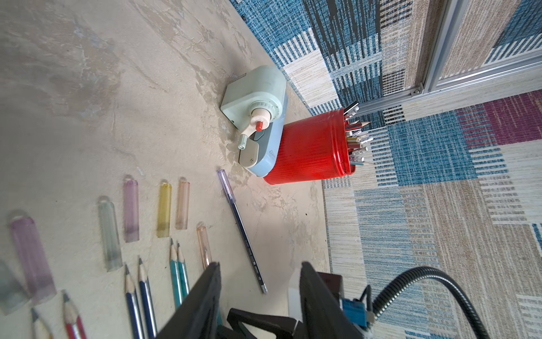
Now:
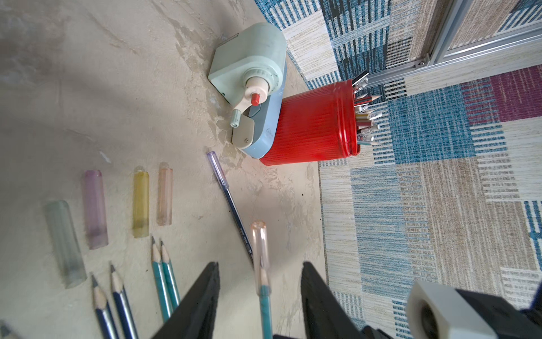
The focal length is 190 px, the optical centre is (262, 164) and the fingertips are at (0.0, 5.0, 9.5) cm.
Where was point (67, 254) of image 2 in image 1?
[110, 244]
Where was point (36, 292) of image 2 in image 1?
[88, 272]
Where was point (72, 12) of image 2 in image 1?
[126, 66]
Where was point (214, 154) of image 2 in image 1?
[223, 172]
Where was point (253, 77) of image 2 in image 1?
[257, 108]
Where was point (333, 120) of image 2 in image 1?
[328, 143]
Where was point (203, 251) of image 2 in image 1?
[211, 257]
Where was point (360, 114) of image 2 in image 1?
[350, 138]
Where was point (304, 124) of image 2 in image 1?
[302, 146]
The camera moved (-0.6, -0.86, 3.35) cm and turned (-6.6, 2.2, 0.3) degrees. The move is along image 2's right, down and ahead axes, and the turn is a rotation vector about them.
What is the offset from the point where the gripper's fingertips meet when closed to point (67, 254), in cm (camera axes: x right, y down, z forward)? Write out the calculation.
In image 1: (110, 244)
Lens distortion: small
Corrected for the turn = (110, 244) rotated by (6.6, -2.2, -0.3) degrees = (105, 222)
Shift in x = 105 - 67 = 38 px
Pixels from centre = 105 - 262 = -157 px
Depth = (focal length · move right - pixels from centre · move ahead) / shift = (190 · (-0.6) - (-157) · 3.35) / 38 = (-114 - (-525.95)) / 38 = 411.95 / 38 = 10.8 cm
Right of the camera ≈ -11.1 cm
Down from the camera ≈ 4.8 cm
Offset = (right, down, depth) - fingertips = (-11.1, 4.8, 10.8) - (0.0, 5.0, 9.5) = (-11.1, -0.2, 1.3) cm
Between the fingers? no
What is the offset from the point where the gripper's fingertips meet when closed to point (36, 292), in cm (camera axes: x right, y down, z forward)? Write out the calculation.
In image 1: (88, 272)
Lens distortion: small
Corrected for the turn = (88, 272) rotated by (6.6, -2.2, -0.3) degrees = (85, 249)
Shift in x = 85 - 36 = 49 px
Pixels from centre = 85 - 262 = -177 px
Depth = (focal length · move right - pixels from centre · move ahead) / shift = (190 · (-0.6) - (-177) · 3.35) / 49 = (-114 - (-592.95)) / 49 = 478.95 / 49 = 9.8 cm
Right of the camera ≈ -11.7 cm
Down from the camera ≈ 6.2 cm
Offset = (right, down, depth) - fingertips = (-11.7, 6.2, 9.8) - (0.0, 5.0, 9.5) = (-11.7, 1.2, 0.3) cm
Between the fingers? no
